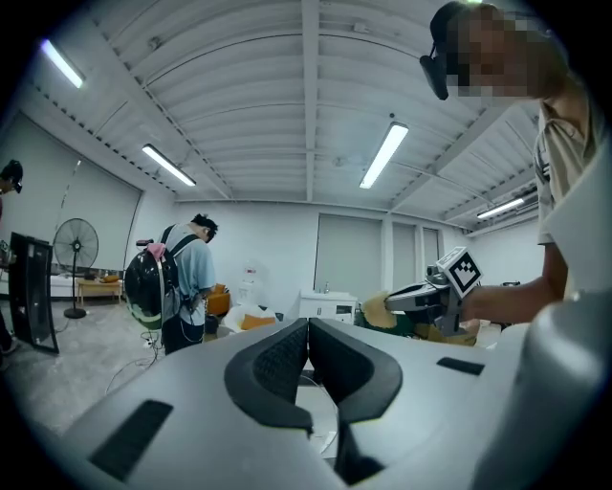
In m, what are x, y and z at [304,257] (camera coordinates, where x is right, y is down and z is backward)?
(-0.044, 0.239, -3.109)

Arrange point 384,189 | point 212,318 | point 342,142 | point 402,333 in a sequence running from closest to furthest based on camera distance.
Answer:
point 212,318 → point 342,142 → point 402,333 → point 384,189

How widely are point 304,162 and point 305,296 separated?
2.297 meters

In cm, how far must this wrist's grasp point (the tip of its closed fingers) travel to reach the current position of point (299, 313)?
258.4

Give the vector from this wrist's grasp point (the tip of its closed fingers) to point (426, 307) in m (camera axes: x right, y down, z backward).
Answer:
(0.220, 0.063, -0.108)

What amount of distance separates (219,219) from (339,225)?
293.8 centimetres

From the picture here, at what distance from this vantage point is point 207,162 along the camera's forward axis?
211.9cm

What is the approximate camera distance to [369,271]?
10.340 feet

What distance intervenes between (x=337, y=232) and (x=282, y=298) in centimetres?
190.8

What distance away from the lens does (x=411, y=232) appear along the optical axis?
131.60 inches

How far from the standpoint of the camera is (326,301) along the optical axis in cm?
246.7

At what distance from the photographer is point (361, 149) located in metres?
1.773

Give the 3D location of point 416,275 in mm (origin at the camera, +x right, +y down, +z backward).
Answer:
(2786, 717, -3120)

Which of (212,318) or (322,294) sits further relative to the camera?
(322,294)

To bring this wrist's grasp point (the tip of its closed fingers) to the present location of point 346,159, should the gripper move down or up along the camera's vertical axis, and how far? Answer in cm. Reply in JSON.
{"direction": "up", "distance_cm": 116.1}

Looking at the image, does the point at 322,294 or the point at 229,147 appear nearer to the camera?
the point at 229,147

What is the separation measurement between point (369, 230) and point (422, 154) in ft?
6.597

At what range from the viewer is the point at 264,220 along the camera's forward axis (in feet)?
10.586

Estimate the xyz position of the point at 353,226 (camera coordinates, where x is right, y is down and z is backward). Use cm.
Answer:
(111.4, -49.2, -333.5)

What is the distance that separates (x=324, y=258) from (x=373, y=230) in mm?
1416

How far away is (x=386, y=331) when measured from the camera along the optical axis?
215.3 cm

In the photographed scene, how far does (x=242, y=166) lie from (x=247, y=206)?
1133 millimetres

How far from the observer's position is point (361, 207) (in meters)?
3.110

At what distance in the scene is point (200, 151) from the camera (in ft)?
6.041

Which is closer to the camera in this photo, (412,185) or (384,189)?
(412,185)

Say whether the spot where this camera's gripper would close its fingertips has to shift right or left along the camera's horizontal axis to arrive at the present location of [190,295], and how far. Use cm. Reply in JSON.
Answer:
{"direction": "left", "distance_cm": 72.5}

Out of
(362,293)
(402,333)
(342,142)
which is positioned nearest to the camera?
(342,142)
